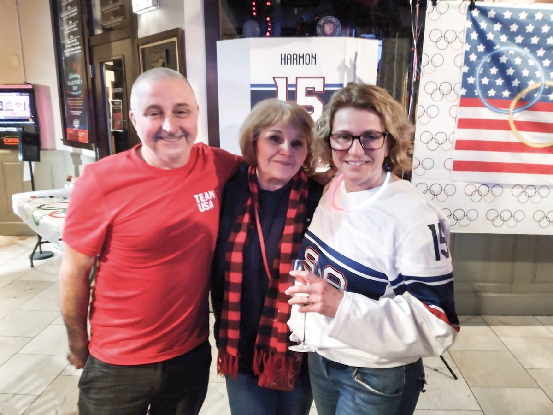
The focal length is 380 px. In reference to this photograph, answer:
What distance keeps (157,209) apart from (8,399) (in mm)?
1847

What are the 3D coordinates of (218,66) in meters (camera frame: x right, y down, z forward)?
(-0.41, -1.00, 2.68)

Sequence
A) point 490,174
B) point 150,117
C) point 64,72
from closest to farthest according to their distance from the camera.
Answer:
point 150,117 → point 490,174 → point 64,72

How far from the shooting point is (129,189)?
1.18 meters

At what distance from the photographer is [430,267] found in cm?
96

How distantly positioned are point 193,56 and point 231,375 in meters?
2.45

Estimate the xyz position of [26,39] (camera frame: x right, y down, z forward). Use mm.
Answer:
(-3173, -2136, 4797)

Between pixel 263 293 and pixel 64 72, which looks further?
pixel 64 72

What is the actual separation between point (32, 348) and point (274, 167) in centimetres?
241

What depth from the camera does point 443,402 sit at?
2.17 meters

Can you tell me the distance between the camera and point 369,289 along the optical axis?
1066mm

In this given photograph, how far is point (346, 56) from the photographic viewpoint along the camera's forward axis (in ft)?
8.25

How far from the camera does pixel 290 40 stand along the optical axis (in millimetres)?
2506

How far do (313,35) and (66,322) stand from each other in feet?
8.72

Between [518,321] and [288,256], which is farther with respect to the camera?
[518,321]

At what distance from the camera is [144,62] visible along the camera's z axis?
3.40 meters

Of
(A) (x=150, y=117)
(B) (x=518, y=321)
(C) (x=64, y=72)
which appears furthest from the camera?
(C) (x=64, y=72)

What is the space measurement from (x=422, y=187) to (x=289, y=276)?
1.79 metres

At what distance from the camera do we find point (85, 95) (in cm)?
442

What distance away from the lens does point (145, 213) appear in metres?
1.17

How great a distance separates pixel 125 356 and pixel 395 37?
2.86 meters

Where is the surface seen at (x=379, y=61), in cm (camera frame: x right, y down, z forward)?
(80, -114, 295)

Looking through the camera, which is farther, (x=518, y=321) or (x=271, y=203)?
(x=518, y=321)
